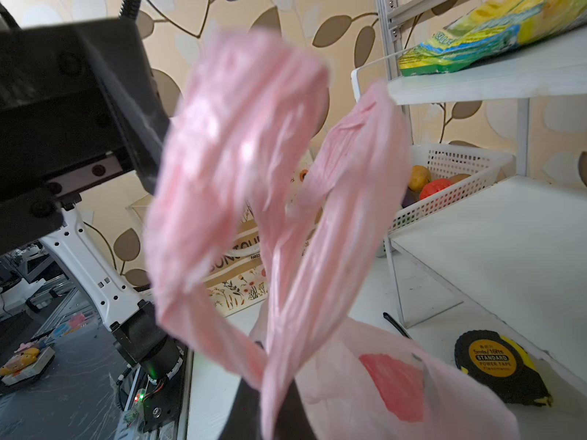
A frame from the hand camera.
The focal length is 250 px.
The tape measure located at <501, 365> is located 33.9cm from the end effector's fingertips.
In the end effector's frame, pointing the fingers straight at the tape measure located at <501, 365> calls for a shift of 26.5cm to the right and 18.1cm down.
